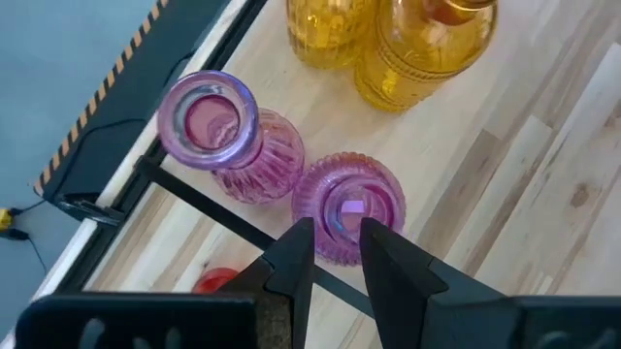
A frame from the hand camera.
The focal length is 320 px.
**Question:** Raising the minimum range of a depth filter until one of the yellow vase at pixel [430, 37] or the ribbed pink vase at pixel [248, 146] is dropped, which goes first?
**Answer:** The ribbed pink vase

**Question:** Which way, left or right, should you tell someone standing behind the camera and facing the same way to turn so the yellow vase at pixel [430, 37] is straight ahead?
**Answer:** Right

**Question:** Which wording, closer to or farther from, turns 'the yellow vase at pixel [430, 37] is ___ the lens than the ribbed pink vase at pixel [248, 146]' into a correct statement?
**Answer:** Farther from

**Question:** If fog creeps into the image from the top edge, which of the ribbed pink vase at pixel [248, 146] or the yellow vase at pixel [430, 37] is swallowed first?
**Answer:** The yellow vase

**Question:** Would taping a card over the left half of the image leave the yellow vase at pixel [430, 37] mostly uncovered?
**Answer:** Yes

